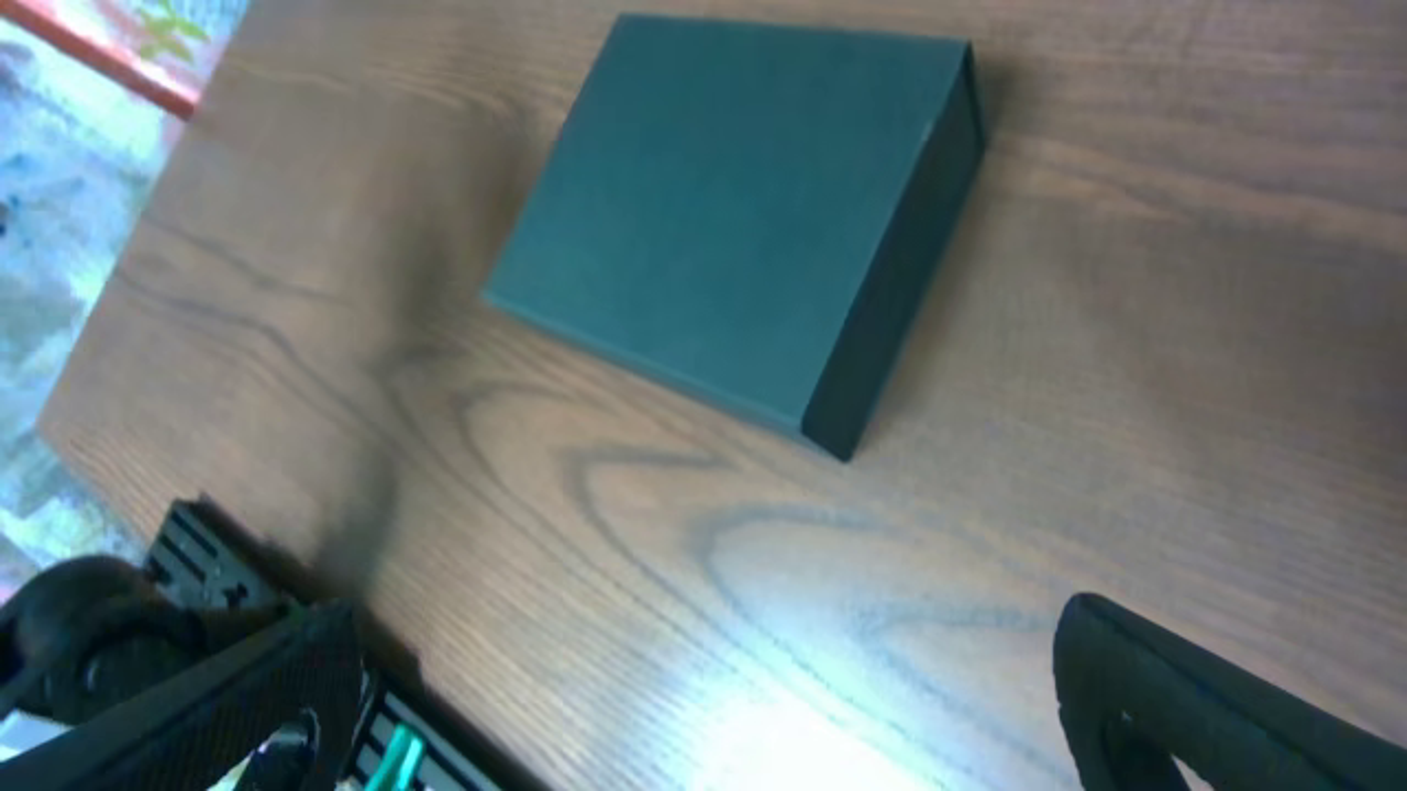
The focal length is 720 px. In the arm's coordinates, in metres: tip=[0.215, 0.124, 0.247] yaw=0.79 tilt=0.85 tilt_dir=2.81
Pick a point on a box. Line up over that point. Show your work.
Box: at (744, 207)
Where the gripper would land: (959, 634)
Gap right in the image ~ -0.064 m
Gap up in the image ~ 0.186 m
Image right, in the arm's axes = (cos(yaw), sin(yaw)) = (cos(0.79), sin(0.79)) = (0.704, 0.710)
Image up, in the arm's axes = (-sin(yaw), cos(yaw)) = (-0.710, 0.704)
Move = gap right * image right + gap up * image up = -0.064 * (0.704, 0.710) + 0.186 * (-0.710, 0.704) = (-0.177, 0.086) m
Target = tip + move = (0.215, 0.124) + (-0.177, 0.086) = (0.038, 0.210) m
Length of the move = sqrt((-0.177)**2 + 0.086**2) = 0.197 m
Lined up before the move (within 0.02 m)? 0.197 >= 0.02, so no
